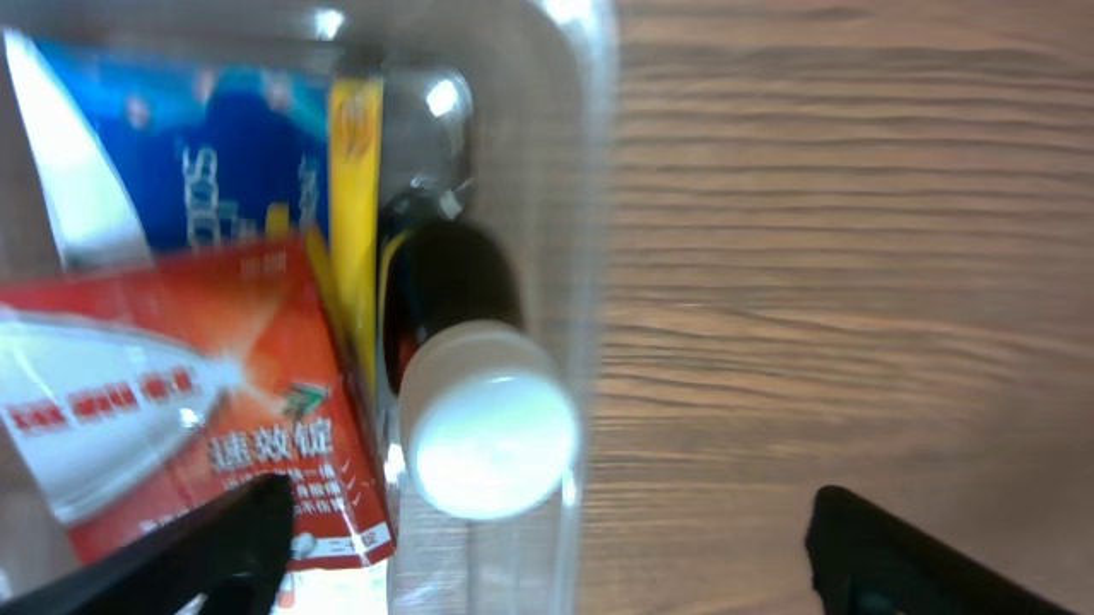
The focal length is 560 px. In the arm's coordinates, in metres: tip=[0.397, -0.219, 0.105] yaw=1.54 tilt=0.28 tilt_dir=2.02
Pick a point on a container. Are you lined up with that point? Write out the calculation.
Container: at (530, 50)
Where the gripper would land: (543, 504)
Error right in the image: about 0.023 m (measured in the arm's xy plane; from this camera angle, the point appears left of the landing spot)
Error up in the image: about 0.084 m
Image right, in the arm's axes = (cos(yaw), sin(yaw)) = (cos(1.54), sin(1.54)) = (0.031, 1.000)
Image up, in the arm's axes = (-sin(yaw), cos(yaw)) = (-1.000, 0.031)
Move = error right * image right + error up * image up = 0.023 * (0.031, 1.000) + 0.084 * (-1.000, 0.031) = (-0.083, 0.026) m
Target = tip + move = (0.397, -0.219) + (-0.083, 0.026) = (0.314, -0.193) m
Length of the move = sqrt((-0.083)^2 + 0.026^2) = 0.087 m
Lined up (within 0.02 m)? 0.087 >= 0.02, so no
